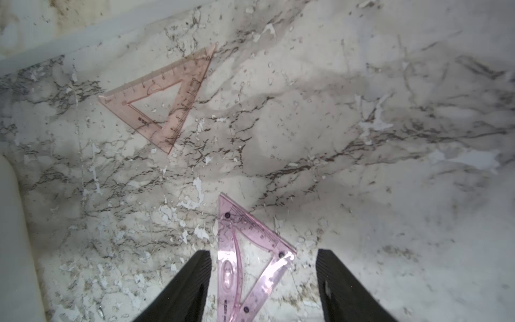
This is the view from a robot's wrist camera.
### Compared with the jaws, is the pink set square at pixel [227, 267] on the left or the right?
I'd say left.

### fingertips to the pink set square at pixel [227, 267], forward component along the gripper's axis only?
2.7 centimetres in the pointing direction.

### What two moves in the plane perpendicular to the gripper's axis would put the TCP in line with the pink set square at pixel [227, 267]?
Move the gripper 2.5 centimetres left and 4.3 centimetres down.

